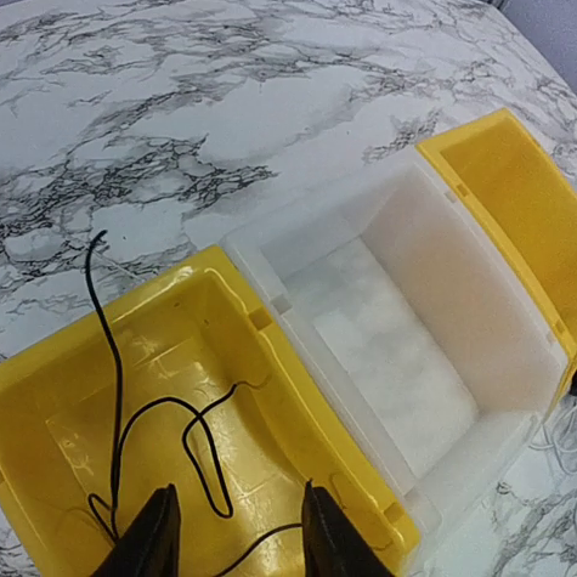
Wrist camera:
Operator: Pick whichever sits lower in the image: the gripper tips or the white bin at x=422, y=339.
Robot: The gripper tips.
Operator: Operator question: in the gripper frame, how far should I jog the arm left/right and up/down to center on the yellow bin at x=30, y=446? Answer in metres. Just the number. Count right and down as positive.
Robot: -0.089, 0.035
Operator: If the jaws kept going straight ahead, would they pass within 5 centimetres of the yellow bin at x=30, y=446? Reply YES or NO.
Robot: NO.
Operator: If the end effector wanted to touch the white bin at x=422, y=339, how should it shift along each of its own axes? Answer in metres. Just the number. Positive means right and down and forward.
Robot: 0.114, 0.038, 0.142
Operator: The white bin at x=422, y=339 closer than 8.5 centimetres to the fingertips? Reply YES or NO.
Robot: NO.
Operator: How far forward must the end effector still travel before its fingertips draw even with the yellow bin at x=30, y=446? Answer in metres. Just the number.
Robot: 0.048
